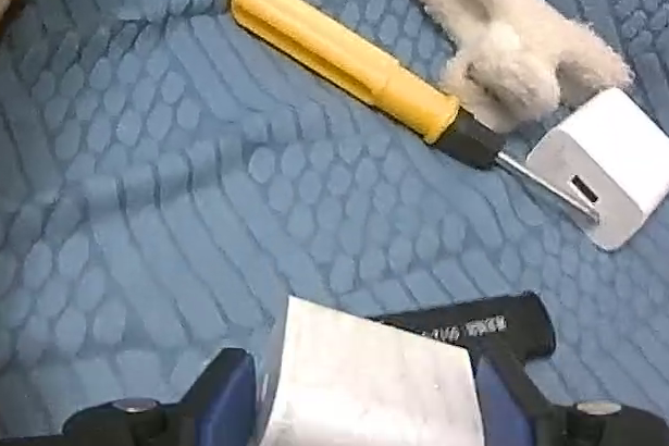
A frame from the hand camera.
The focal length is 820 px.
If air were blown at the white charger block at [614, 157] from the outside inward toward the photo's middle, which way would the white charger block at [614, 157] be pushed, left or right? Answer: left
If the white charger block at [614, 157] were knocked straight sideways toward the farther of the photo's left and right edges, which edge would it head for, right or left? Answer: left
